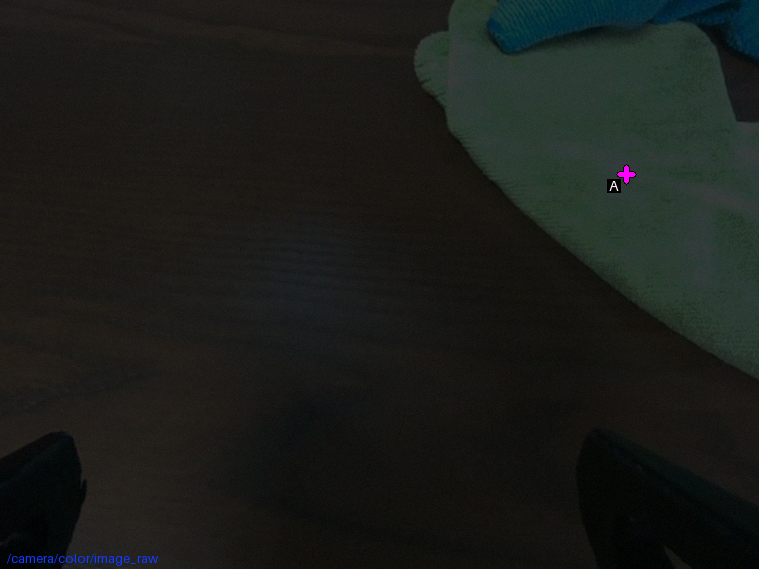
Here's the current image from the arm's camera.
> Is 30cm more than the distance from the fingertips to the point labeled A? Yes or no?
Yes.
